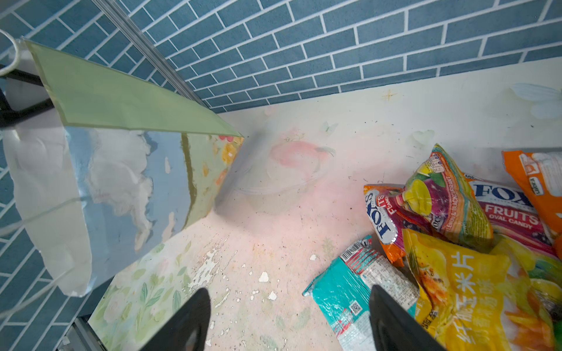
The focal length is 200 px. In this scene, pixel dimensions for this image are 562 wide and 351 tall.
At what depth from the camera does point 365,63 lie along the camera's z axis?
0.464 m

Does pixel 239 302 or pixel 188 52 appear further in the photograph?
pixel 188 52

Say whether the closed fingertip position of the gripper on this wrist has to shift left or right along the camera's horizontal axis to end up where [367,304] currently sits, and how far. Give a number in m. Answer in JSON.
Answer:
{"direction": "right", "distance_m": 0.104}

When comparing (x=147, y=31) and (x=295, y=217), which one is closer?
(x=295, y=217)

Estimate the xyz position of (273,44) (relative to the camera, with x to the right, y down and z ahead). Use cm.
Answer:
(-3.0, -33.2, 50.2)

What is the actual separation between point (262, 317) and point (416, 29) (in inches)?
22.61

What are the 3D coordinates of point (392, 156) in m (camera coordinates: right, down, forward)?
(0.202, -0.048, 0.374)

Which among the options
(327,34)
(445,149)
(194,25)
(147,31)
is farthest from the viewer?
(147,31)

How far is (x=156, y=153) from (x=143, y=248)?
132 millimetres

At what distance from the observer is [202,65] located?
643 millimetres

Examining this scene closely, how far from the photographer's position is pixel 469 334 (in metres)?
0.191

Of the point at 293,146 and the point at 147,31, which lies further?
the point at 147,31

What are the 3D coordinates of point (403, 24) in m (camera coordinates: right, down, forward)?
(0.226, -0.288, 0.381)

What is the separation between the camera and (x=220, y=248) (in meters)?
0.447

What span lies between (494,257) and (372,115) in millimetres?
334

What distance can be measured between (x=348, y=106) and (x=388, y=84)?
111mm

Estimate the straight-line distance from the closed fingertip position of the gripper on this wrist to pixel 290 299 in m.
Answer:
0.271

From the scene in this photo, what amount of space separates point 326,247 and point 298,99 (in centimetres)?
45.3

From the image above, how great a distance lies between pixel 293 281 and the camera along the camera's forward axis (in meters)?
0.343

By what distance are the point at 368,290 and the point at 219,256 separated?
1.023ft

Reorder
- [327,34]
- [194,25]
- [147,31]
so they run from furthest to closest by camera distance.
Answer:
1. [147,31]
2. [194,25]
3. [327,34]

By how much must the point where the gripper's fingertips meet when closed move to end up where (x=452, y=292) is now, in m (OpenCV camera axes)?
(0.166, 0.050, 0.101)

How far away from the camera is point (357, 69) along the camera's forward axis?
48.3 cm

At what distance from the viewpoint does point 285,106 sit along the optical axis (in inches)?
23.74

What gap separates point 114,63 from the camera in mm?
581

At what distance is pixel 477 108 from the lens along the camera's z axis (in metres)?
0.349

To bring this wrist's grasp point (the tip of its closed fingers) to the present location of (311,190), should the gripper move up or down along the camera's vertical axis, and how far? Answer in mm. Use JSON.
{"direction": "up", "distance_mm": 37}
